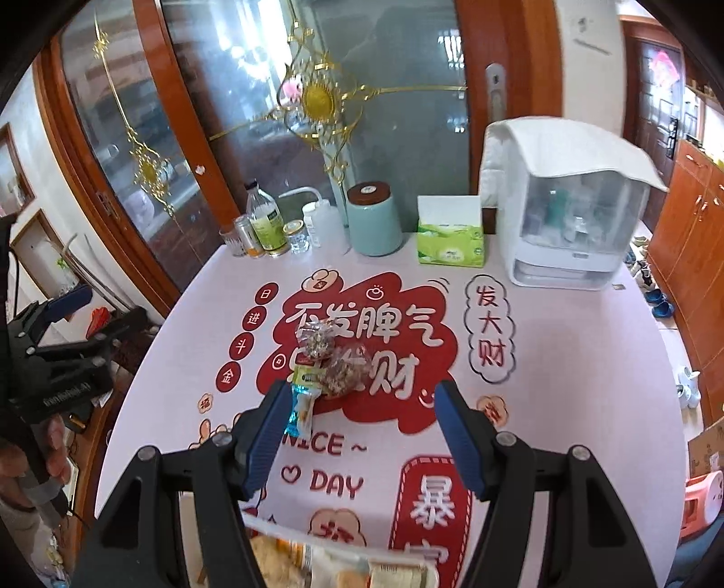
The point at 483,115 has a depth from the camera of 38.6 cm.
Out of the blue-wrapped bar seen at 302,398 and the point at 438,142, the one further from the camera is the point at 438,142.
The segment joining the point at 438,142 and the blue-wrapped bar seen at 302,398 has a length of 52.8 cm.
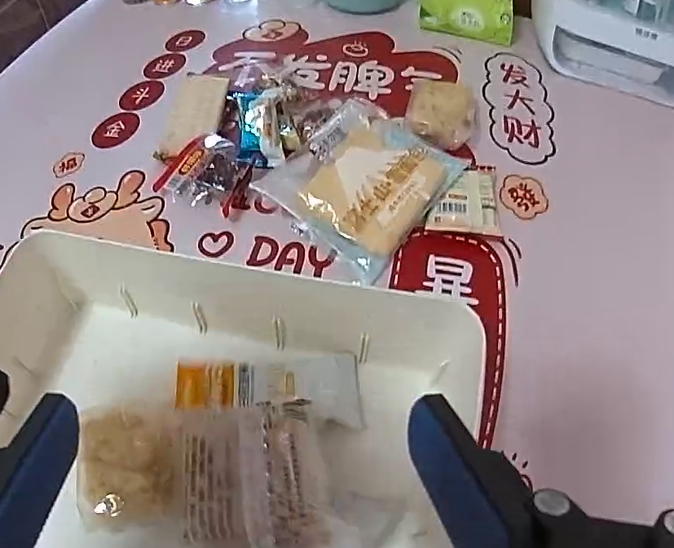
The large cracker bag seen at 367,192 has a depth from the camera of 40.1 cm.
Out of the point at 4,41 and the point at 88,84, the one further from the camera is the point at 4,41.
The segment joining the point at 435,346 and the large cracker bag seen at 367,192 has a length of 15.0 cm.
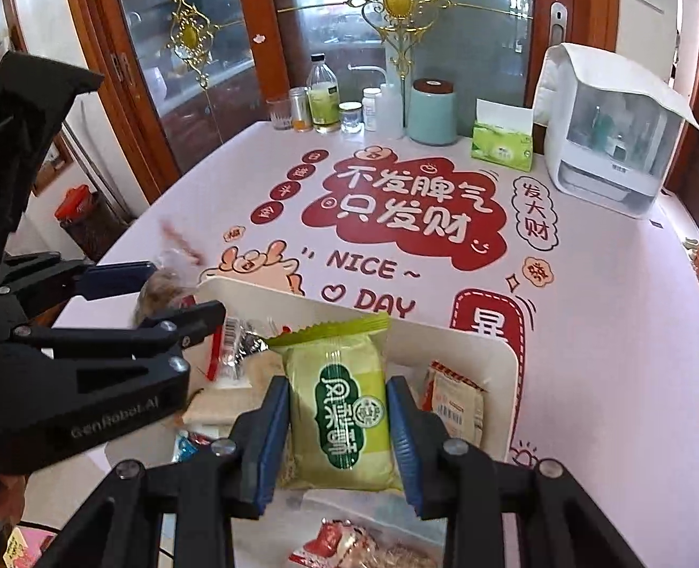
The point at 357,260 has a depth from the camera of 43.7 cm.
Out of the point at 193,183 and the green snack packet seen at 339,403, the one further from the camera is the point at 193,183.
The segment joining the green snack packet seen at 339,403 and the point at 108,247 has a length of 160.1 cm.
